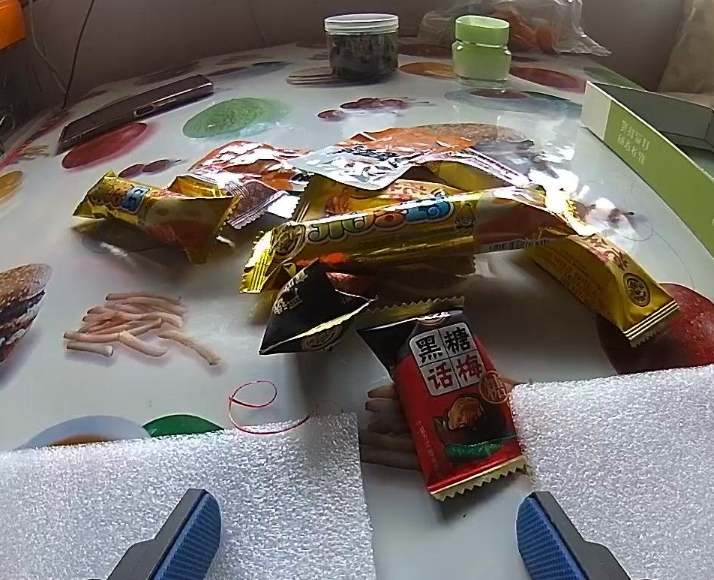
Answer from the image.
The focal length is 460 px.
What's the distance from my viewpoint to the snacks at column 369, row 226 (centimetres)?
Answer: 17 cm
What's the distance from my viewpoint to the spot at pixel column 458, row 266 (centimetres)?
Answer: 19 cm
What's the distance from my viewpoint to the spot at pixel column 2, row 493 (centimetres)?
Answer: 12 cm
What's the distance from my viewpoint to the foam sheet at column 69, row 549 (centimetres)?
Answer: 10 cm
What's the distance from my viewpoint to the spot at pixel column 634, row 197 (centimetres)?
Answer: 24 cm
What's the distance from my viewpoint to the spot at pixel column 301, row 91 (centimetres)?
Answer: 39 cm
